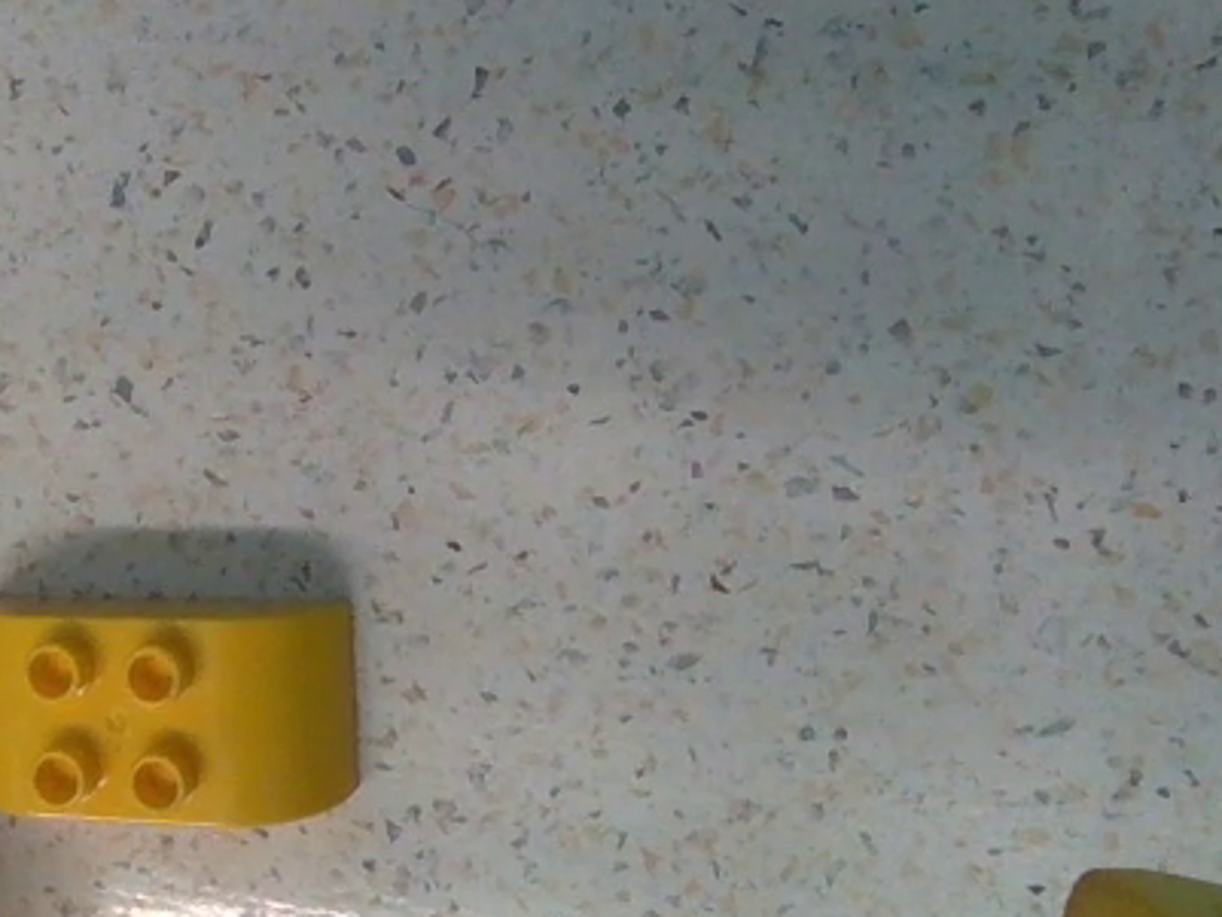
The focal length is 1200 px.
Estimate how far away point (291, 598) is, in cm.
19.2
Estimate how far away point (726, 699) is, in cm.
17.9
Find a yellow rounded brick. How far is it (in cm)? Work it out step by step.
Position in the image: (169, 714)
Edges: (165, 606), (167, 825)
Size in pixels = √((167 - 165)² + (825 - 606)²) = 219 px
Actual size ≈ 3.3 cm
Distance from the camera = focal length × actual size / size in pixels = 1200 × 3.3 / 219 = 18.1 cm
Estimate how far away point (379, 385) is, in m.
0.186
